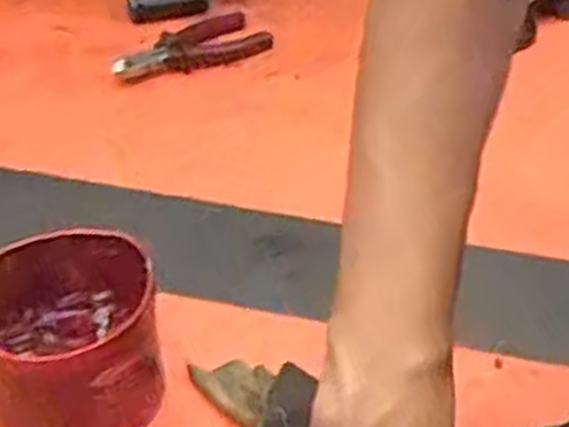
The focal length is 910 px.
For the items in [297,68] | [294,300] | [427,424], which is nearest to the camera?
[427,424]

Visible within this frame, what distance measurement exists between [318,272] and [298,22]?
1.087 feet

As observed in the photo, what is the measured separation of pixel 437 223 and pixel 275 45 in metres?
0.536

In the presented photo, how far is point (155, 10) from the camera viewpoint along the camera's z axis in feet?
2.921

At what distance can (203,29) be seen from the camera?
867 millimetres

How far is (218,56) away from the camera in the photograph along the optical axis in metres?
0.841

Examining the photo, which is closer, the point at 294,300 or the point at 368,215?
the point at 368,215

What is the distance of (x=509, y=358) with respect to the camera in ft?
1.849

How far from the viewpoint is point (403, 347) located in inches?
13.45

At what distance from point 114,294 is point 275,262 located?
0.135 metres

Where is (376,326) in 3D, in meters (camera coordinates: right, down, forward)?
(0.035, 0.042, 0.345)

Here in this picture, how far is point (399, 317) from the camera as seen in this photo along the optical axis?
345 mm

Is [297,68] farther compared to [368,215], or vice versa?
[297,68]

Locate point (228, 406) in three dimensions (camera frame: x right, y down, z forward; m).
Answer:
(-0.031, 0.108, 0.525)

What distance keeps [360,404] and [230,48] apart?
559 millimetres

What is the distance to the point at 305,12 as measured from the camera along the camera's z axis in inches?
35.41

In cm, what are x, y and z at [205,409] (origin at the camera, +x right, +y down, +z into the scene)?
(-4.5, 11.1, 53.6)

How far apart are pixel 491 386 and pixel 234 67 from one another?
0.399 meters

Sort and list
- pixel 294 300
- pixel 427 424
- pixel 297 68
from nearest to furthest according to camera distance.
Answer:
1. pixel 427 424
2. pixel 294 300
3. pixel 297 68

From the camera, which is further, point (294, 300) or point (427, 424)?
point (294, 300)

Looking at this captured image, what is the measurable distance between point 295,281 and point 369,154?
291 millimetres

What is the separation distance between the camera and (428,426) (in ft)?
1.103

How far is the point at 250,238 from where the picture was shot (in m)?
0.653
